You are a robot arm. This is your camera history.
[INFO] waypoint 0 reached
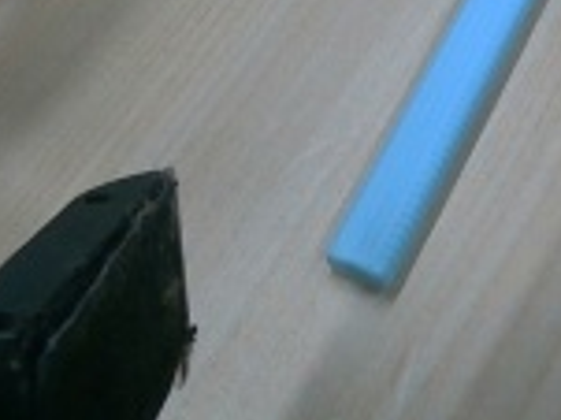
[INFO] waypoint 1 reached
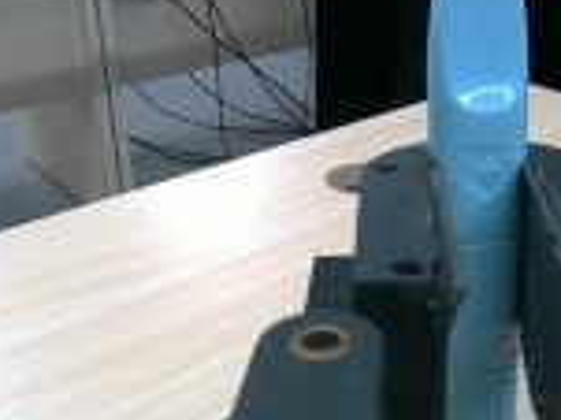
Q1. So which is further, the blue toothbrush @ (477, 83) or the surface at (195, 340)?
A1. surface at (195, 340)

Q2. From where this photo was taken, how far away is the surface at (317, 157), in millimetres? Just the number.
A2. 571

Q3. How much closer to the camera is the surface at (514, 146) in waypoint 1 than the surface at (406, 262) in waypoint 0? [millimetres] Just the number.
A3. 56

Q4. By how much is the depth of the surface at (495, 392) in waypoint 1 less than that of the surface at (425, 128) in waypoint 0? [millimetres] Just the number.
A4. 51

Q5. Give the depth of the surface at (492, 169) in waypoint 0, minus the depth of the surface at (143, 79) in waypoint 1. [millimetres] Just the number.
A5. -1626

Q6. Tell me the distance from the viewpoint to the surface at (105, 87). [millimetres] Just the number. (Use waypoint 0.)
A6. 166

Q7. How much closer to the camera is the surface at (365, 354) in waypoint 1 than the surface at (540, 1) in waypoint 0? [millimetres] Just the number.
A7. 85

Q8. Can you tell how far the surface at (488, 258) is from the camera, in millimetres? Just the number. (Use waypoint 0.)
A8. 137

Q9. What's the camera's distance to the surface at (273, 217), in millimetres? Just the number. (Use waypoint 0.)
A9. 148

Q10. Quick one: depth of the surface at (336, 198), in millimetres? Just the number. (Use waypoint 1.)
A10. 512

